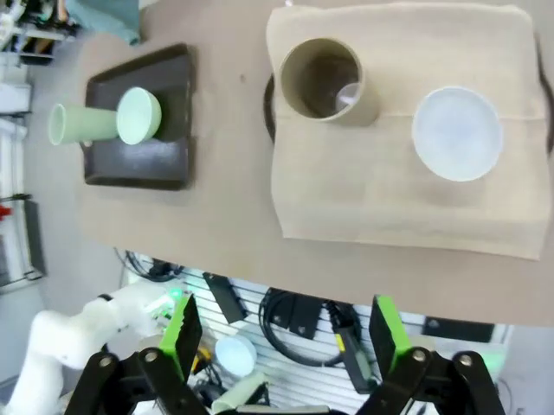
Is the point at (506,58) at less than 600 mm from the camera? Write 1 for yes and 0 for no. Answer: 1
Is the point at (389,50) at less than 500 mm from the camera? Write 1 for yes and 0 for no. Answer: 1
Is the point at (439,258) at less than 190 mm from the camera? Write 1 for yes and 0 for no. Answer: 0
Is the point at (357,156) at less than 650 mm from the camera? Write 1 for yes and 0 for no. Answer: 1
